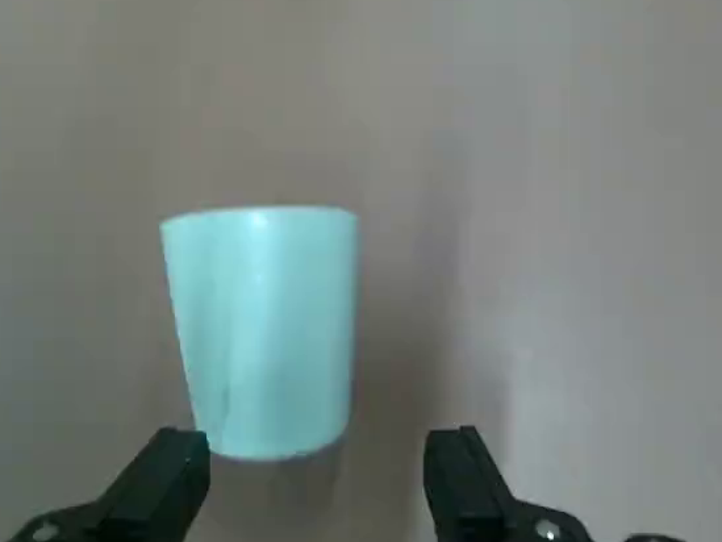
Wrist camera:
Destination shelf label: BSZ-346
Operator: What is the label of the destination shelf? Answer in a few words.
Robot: BSZ-346
Operator: What's the camera depth reading for the green IKEA cup at (x=263, y=334)? Answer in a sentence.
Robot: Its depth is about 6.5 inches.
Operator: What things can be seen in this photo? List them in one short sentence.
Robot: A pale turquoise cup, two black gripper fingers and a plain greyish-brown surface are in view.
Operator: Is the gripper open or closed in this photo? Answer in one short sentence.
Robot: The gripper is open.
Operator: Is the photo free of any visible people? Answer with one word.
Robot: Yes
